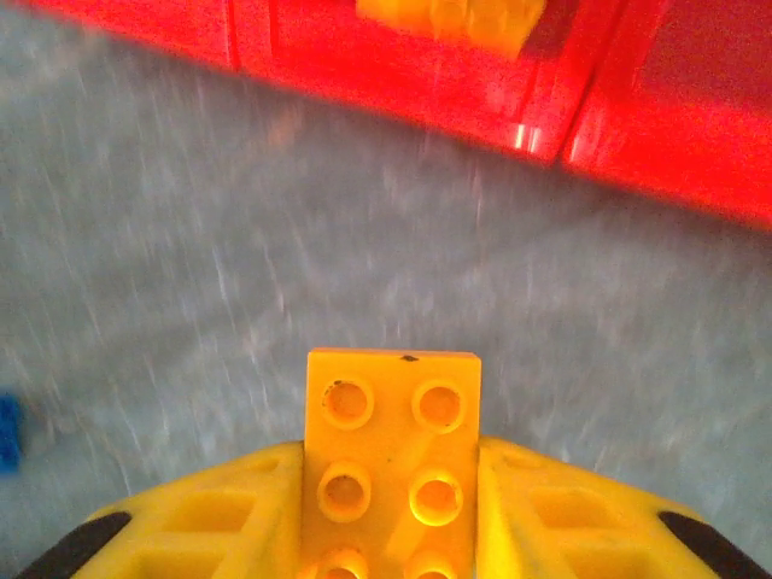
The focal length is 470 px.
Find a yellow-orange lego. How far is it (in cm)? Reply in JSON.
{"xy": [392, 416], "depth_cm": 8.4}
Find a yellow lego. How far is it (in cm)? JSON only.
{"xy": [392, 491], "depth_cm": 8.3}
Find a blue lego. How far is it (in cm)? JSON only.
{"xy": [9, 404], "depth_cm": 18.6}
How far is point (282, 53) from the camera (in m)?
0.164
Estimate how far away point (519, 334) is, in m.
0.172
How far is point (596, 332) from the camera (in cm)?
16.9
